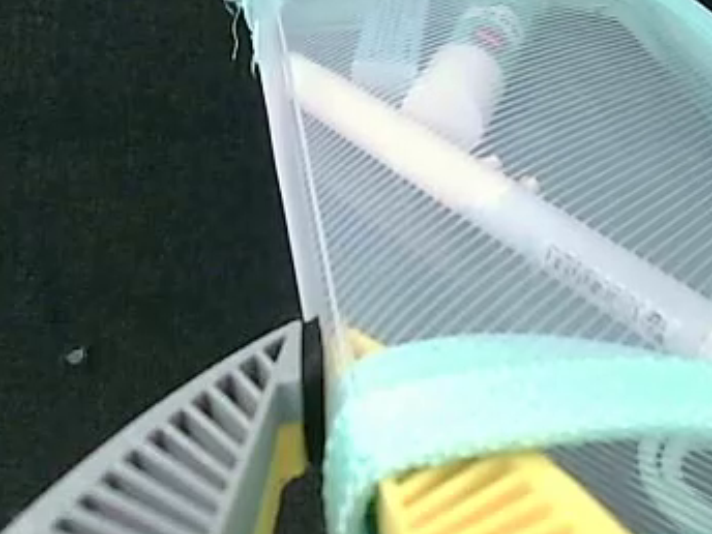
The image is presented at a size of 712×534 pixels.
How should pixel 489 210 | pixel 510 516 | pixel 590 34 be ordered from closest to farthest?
pixel 510 516 < pixel 489 210 < pixel 590 34

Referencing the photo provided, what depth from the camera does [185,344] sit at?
0.268m

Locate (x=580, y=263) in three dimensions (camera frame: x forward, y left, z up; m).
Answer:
(0.209, -0.050, 0.001)

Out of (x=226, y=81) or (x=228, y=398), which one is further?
(x=226, y=81)

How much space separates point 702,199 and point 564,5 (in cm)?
8.7

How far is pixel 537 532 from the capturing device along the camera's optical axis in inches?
3.49

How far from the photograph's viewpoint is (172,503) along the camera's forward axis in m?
0.096

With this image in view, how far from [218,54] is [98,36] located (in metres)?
0.037

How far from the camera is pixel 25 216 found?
271mm

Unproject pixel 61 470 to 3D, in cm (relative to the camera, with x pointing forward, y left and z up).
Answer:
(25.9, 7.9, -5.4)

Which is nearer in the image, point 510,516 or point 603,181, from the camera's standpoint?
point 510,516

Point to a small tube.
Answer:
(460,71)

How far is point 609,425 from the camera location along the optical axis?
0.348 ft

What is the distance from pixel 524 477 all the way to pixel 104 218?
201mm

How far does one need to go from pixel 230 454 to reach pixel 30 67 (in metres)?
0.211

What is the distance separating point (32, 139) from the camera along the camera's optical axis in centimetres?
27.6

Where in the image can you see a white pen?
(512, 216)

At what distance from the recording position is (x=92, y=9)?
0.935 feet

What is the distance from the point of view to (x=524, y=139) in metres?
0.234
